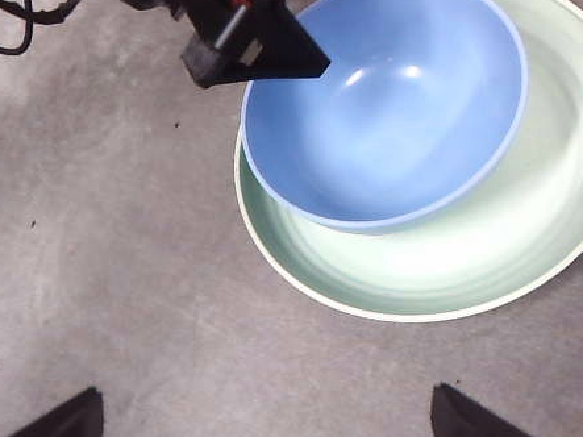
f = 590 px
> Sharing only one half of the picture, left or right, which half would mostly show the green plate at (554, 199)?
Right.
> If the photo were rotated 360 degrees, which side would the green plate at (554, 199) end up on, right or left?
Right.
